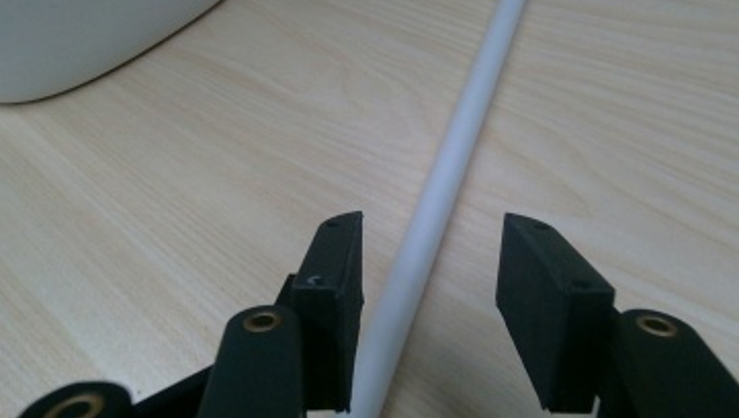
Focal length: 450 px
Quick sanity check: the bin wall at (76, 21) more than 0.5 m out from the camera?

no

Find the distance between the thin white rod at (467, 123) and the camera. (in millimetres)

171 mm

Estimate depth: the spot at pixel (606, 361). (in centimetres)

6.6 cm

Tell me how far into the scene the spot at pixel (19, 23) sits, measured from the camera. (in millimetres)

184 mm

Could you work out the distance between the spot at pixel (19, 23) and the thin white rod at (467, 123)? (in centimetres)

18.3 cm

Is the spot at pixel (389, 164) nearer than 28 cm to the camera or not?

yes

